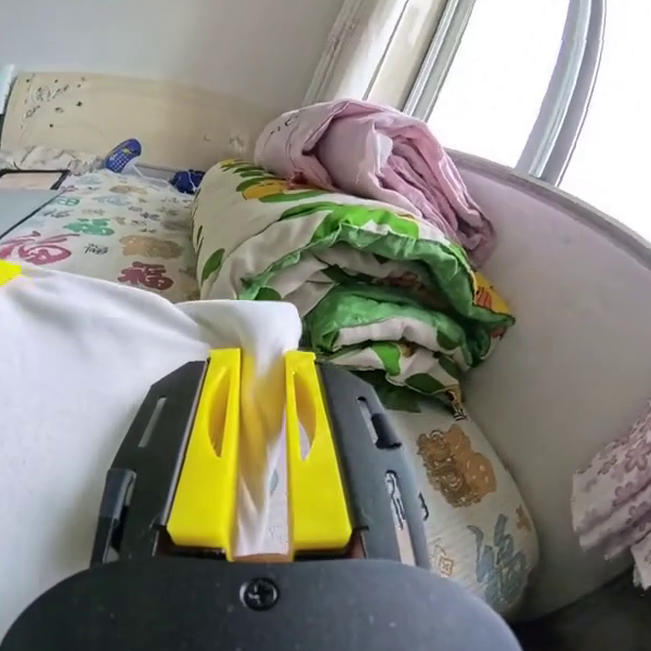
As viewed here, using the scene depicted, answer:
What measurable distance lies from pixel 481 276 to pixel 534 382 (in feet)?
0.980

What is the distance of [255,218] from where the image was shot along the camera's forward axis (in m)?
0.510

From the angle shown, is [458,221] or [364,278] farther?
[458,221]

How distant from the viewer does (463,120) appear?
139.8cm

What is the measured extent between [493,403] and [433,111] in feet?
5.649

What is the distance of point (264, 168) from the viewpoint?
0.945m

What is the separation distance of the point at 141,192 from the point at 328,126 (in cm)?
120.6

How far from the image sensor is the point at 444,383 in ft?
2.319

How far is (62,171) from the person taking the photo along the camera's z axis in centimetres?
122.2

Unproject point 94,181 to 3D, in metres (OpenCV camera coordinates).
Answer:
(-1.198, -0.835, 1.267)

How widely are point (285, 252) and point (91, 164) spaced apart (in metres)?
1.988

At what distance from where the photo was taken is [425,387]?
688 millimetres

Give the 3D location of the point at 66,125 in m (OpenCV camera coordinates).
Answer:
(-1.667, -1.478, 1.372)

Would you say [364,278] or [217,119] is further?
[217,119]

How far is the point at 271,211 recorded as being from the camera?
19.78 inches

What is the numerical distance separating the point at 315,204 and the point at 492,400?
0.639 metres

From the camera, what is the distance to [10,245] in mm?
521

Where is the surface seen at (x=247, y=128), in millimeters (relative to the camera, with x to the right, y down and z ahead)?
(-523, -1517, 2048)

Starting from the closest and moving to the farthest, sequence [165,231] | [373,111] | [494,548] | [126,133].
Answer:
1. [494,548]
2. [373,111]
3. [165,231]
4. [126,133]

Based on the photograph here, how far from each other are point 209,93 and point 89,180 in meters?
1.141

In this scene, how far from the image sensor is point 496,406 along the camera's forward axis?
0.722 m

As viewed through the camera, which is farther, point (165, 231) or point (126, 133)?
point (126, 133)

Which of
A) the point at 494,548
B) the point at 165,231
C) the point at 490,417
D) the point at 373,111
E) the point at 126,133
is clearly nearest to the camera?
the point at 494,548
